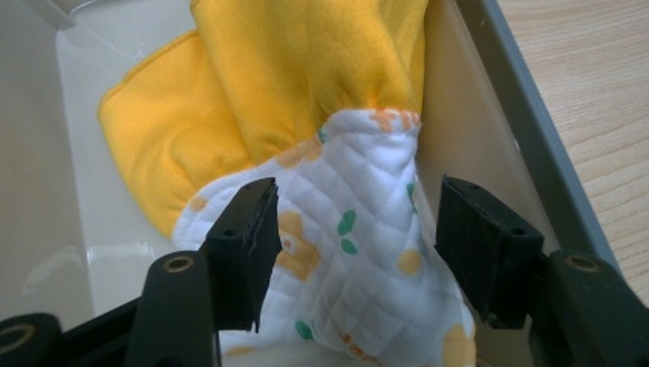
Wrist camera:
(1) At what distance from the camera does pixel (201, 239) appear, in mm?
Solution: Around 143 mm
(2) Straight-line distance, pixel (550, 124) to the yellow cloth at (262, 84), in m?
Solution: Around 0.098 m
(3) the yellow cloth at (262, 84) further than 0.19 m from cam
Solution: Nope
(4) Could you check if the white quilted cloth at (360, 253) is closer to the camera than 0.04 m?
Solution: Nope
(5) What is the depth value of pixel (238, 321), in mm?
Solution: Around 73 mm
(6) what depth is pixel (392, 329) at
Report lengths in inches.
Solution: Around 3.7 in
